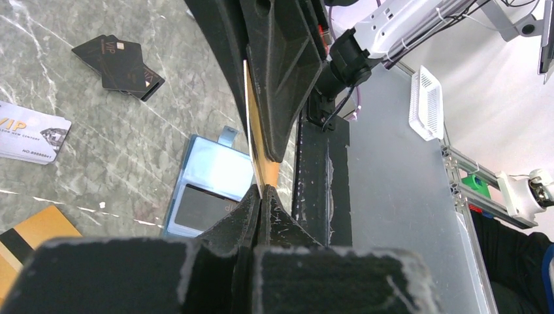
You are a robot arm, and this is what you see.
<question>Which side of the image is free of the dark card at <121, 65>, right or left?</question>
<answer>Right</answer>
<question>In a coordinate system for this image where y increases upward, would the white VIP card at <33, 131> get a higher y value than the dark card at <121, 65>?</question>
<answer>No</answer>
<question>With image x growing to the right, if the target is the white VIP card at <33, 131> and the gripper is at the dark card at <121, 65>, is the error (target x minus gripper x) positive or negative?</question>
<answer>Negative</answer>
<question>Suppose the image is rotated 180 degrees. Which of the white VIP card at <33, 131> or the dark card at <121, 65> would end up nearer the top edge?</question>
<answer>The white VIP card</answer>
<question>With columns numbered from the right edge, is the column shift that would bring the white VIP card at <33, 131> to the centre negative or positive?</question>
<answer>Negative</answer>
